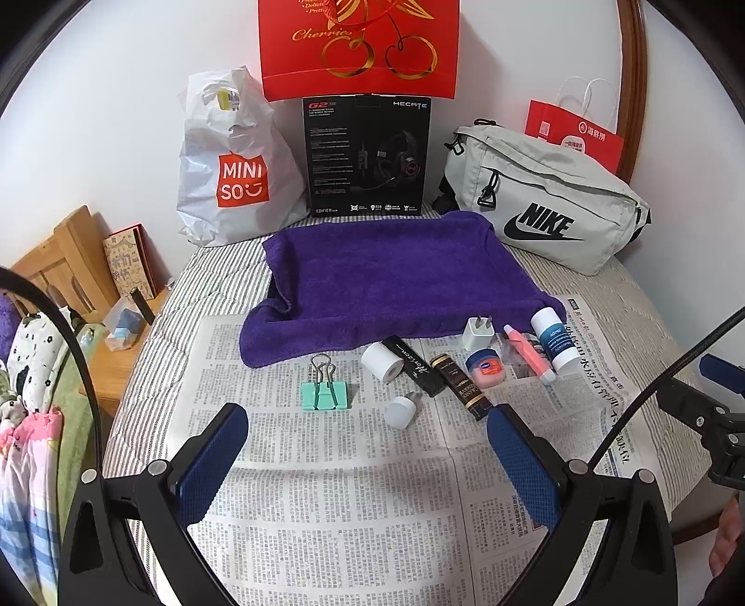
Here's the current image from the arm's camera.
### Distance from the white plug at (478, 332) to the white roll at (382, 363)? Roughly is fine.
0.11 metres

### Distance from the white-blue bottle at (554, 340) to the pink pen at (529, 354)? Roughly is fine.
0.03 metres

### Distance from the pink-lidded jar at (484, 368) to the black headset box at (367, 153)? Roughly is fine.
0.39 metres

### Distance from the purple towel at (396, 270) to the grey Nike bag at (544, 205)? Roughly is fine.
0.28 metres

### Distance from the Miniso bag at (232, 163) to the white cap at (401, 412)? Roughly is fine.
0.41 metres

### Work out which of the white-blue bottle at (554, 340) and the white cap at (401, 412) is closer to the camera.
The white cap

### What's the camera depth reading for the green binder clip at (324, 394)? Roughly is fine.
0.25 metres

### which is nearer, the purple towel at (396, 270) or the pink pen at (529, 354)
The pink pen

